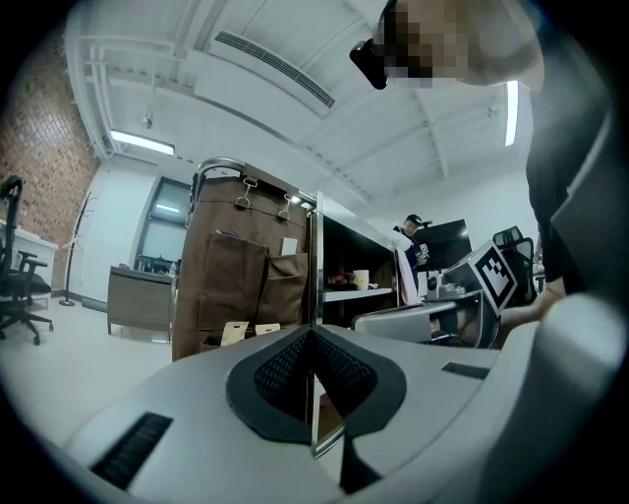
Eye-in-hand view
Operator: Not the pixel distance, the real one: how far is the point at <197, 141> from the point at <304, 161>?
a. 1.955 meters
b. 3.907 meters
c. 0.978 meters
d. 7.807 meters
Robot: a. 1.955 meters
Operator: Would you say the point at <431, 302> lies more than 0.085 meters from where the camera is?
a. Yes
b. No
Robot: a. Yes
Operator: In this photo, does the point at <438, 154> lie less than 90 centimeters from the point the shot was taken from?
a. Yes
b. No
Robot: b. No
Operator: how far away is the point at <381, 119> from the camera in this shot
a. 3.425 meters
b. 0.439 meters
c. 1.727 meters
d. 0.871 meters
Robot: c. 1.727 meters
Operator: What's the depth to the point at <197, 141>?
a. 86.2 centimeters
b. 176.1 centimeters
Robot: b. 176.1 centimeters
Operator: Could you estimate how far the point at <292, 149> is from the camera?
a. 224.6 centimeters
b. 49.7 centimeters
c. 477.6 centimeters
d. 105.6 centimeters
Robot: a. 224.6 centimeters
